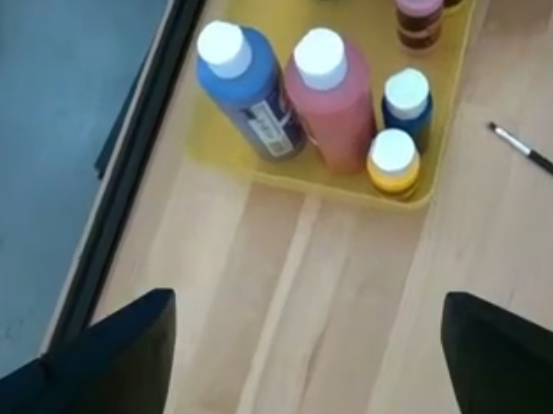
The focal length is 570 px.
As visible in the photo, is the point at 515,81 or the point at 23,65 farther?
the point at 23,65

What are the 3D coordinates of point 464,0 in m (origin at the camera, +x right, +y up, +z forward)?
(0.149, 0.164, 0.460)

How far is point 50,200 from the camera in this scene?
1.50 m

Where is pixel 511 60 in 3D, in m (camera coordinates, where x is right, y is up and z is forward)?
(0.183, 0.114, 0.450)

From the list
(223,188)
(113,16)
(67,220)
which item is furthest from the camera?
(113,16)

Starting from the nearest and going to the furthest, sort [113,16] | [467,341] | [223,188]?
[467,341] < [223,188] < [113,16]

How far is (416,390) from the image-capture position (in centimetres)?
41.4

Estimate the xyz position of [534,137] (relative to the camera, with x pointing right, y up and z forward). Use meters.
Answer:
(0.194, 0.052, 0.434)

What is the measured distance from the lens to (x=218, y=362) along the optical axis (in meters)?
0.45

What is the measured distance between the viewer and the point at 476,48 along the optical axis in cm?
45.9

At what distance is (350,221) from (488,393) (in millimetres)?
363

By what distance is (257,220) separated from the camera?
46.8cm

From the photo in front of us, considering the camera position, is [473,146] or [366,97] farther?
[473,146]

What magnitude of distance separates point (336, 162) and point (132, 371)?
352mm

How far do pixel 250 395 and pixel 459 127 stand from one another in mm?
265

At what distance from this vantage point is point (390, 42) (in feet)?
1.56

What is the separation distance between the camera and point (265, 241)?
1.519 feet

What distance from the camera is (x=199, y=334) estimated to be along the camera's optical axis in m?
0.46

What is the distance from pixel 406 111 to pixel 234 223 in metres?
0.18

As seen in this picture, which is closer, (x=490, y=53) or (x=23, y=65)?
(x=490, y=53)

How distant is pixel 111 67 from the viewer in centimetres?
154.6

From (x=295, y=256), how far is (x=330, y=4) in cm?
22.0

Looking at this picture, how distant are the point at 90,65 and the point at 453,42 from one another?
51.61 inches
